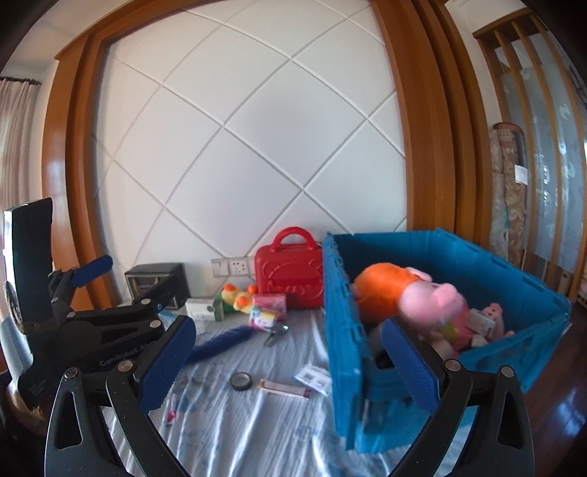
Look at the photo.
blue crate position in the image	341,312
